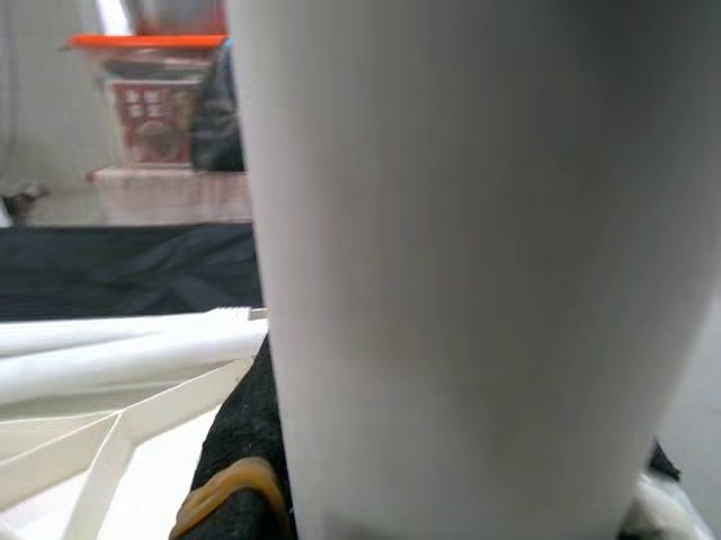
3D dist the point at x=582, y=461 to the point at x=18, y=375 (centimetres) ... 41.0
camera-to-point at x=582, y=461 distance (centimetres) ... 6.0
estimated depth of the point at x=243, y=405 (centimetres) ... 7.2
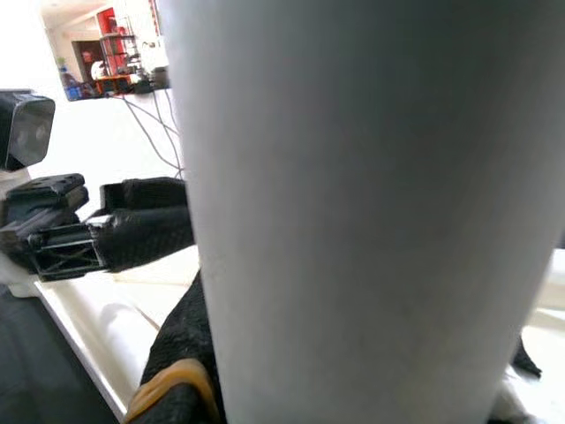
3D dist the point at x=77, y=405 to the point at x=395, y=211 (centimetres) ... 28.9
camera-to-point at x=4, y=156 distance (centimetres) ... 14.9
estimated depth of the point at x=368, y=57 (centimetres) ... 4.2
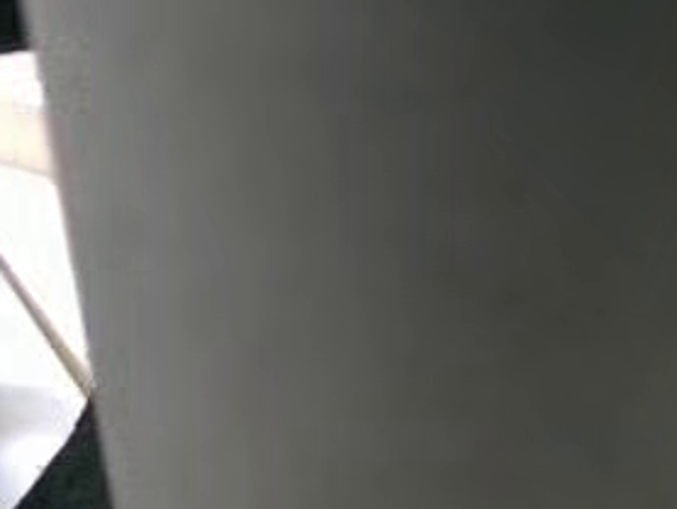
3D dist the point at x=410, y=320 to the point at x=405, y=152 (centimetres) ... 0.9
camera-to-point at x=410, y=320 distance (centimetres) ... 5.0
estimated depth of the point at x=614, y=347 (centimetres) ... 4.9
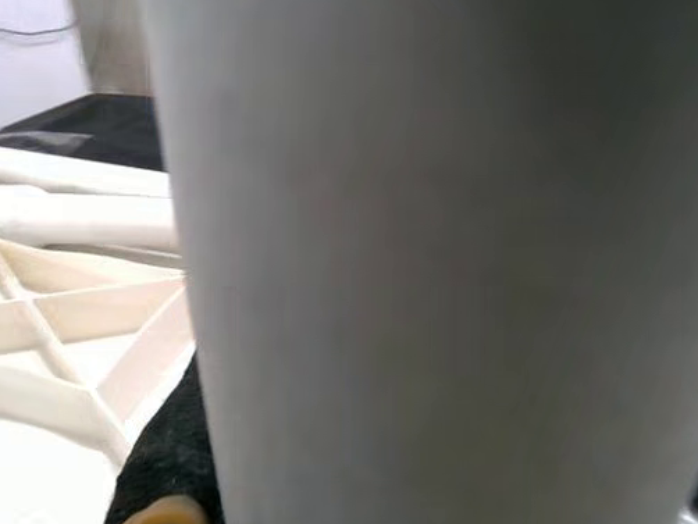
3D dist the point at x=21, y=164 to the point at x=271, y=178 (centimetres) ... 40.7
camera-to-point at x=182, y=46 distance (centimetres) ... 5.0
estimated depth of the point at x=271, y=178 (centimetres) ... 5.0
